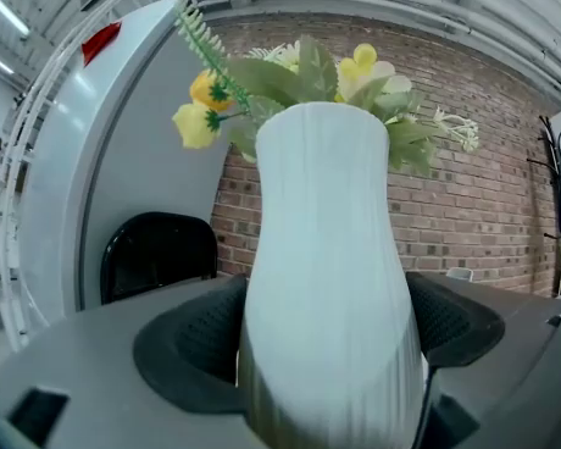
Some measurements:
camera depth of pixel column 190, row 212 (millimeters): 660
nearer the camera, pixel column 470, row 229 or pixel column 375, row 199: pixel column 375, row 199
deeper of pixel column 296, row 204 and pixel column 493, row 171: pixel column 493, row 171
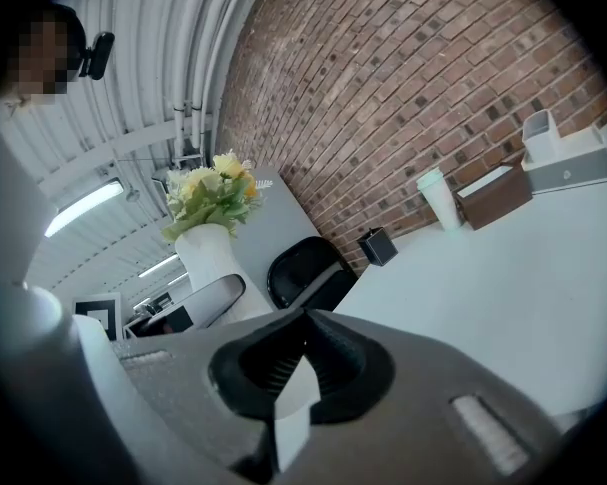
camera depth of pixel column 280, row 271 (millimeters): 675
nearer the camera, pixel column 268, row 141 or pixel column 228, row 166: pixel column 228, row 166
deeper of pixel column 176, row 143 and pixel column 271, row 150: pixel column 176, row 143
